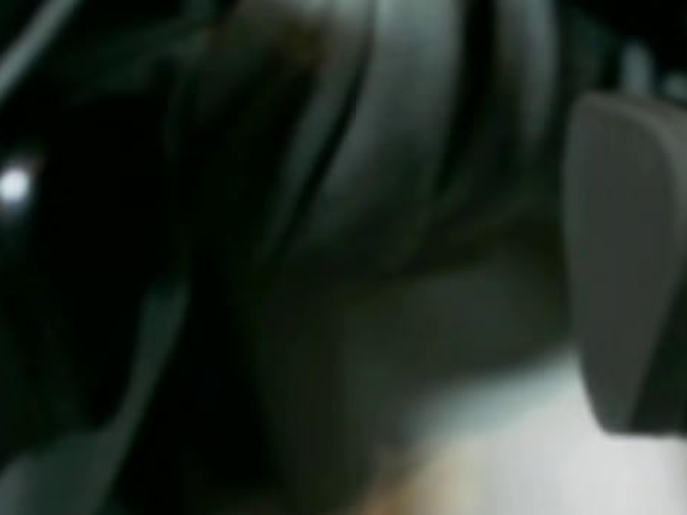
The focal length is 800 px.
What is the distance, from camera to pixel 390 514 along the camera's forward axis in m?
0.136

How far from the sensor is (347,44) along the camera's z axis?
101 mm

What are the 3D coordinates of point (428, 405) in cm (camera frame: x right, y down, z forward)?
(1.5, 2.5, 14.0)

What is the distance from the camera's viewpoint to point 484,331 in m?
0.142

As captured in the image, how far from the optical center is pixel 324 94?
0.103 m

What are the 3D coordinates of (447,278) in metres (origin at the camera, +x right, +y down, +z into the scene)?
(0.019, 0.004, 0.143)

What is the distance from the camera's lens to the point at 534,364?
0.460ft

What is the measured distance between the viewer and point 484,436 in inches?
5.43

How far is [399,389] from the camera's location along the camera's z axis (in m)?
0.141

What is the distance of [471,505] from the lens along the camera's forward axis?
135 millimetres

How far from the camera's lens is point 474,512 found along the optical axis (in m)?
0.135
